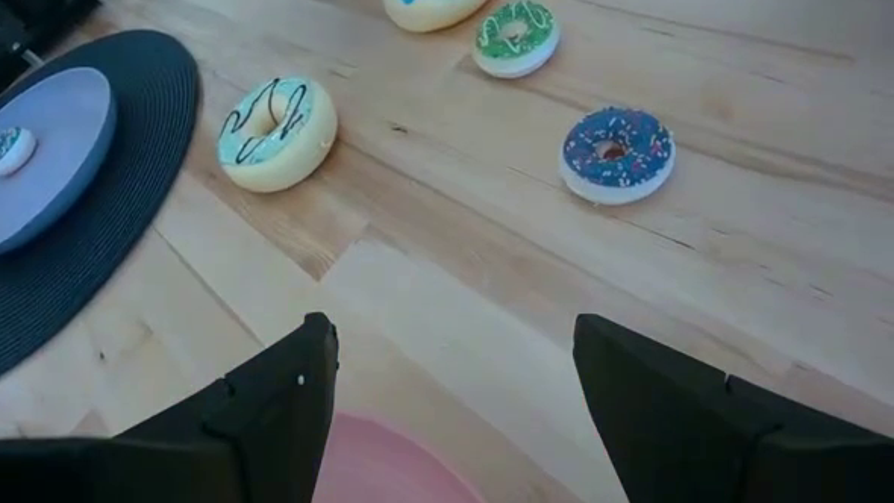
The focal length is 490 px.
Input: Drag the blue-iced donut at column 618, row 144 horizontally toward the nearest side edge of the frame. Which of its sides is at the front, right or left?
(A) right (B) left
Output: (A) right
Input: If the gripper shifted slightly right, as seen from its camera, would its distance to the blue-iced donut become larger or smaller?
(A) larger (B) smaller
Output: (B) smaller
